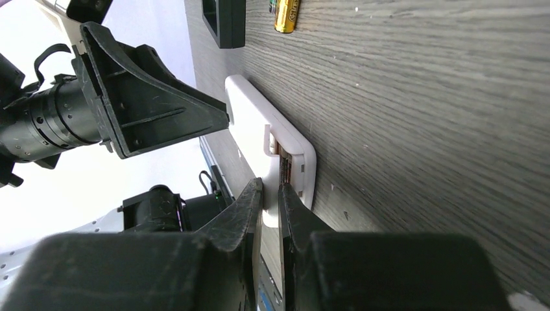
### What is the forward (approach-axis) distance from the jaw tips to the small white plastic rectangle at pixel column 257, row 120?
Close to 45 mm.

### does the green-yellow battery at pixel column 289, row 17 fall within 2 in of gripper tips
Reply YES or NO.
NO

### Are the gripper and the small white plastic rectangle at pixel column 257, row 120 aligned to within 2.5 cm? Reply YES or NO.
YES

